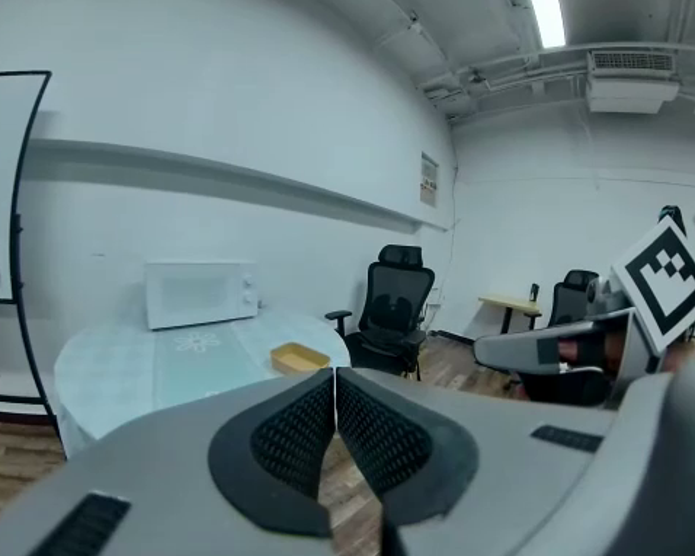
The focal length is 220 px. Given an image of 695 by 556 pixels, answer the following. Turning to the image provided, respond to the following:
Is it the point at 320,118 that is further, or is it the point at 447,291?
the point at 447,291

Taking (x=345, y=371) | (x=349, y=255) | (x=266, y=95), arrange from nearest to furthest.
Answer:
(x=345, y=371), (x=266, y=95), (x=349, y=255)

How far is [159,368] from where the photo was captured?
44.8 cm

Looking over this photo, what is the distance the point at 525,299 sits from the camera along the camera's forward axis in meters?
2.172

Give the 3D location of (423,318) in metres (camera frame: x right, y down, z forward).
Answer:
(0.820, 0.433, 2.310)

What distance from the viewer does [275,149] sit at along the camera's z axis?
1049 mm

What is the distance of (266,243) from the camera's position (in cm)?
127.0

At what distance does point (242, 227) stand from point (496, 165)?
2.902 metres

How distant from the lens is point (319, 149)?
1239 mm

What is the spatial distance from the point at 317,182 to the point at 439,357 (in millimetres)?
2143

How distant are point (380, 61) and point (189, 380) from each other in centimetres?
255.2

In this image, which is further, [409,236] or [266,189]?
[409,236]

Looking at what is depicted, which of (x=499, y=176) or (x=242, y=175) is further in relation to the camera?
(x=499, y=176)

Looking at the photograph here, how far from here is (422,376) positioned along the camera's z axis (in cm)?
190.5

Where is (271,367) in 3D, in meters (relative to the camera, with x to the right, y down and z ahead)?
(-0.216, 0.261, 0.591)

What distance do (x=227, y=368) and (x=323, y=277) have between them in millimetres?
1117

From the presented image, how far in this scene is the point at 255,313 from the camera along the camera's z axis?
0.935m

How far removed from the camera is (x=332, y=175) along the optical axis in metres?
1.341

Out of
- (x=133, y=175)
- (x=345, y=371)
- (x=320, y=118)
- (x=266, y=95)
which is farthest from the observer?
(x=320, y=118)

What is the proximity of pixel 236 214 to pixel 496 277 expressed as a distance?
2.752 metres

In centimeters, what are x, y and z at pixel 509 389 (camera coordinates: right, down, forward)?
(146.4, 101.2, 165.8)

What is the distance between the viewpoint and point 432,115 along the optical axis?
2.174 metres

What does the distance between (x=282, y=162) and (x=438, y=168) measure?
6.611ft
